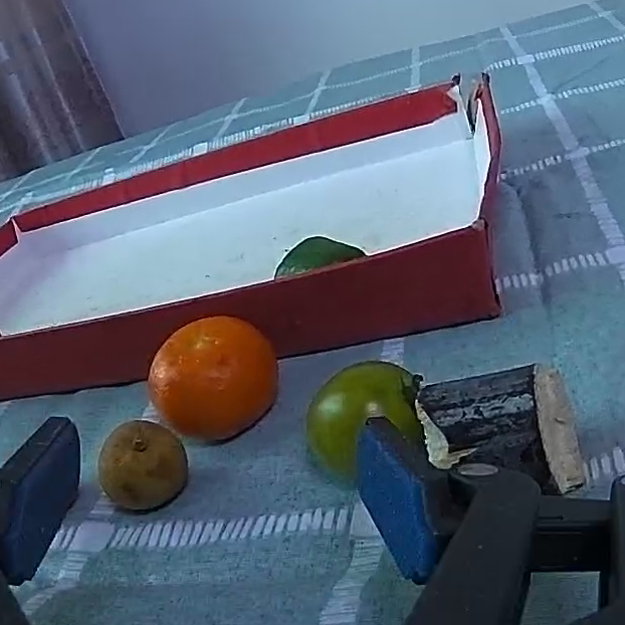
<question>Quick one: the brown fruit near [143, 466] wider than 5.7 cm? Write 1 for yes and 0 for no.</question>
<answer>0</answer>
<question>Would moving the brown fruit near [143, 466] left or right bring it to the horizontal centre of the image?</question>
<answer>right</answer>
